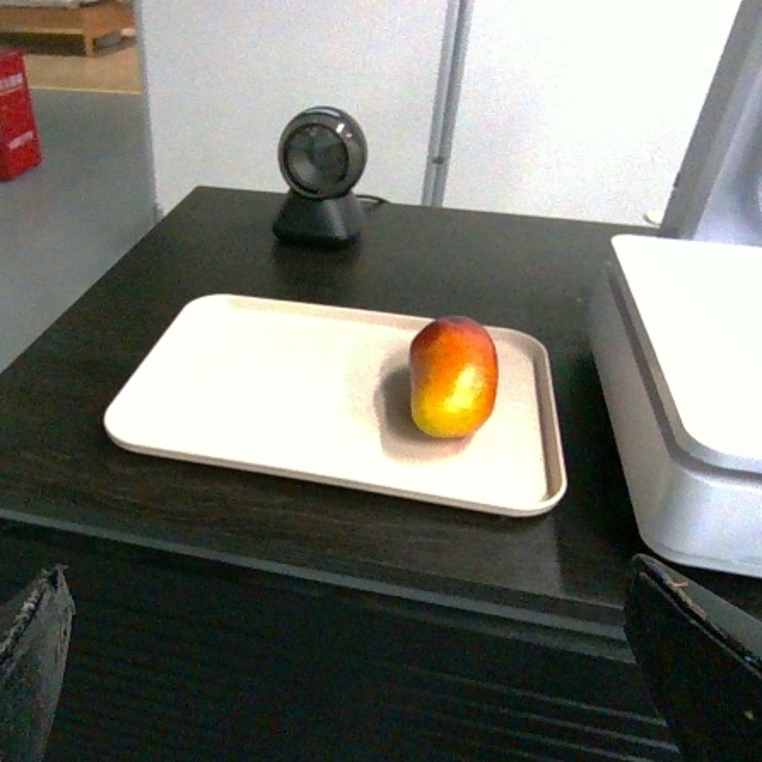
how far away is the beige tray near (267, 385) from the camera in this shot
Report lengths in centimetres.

About 51.7 cm.

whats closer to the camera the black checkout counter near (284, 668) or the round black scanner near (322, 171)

The black checkout counter, by the look of it.

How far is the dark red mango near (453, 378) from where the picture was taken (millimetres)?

The dark red mango near (453, 378) sits about 443 mm away.

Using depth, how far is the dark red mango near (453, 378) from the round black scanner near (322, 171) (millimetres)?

Roughly 362 mm in a straight line.

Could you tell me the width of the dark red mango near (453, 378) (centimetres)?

Best guess: 5.6 cm.

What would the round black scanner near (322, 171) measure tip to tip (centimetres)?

I'd say 13.8 cm.

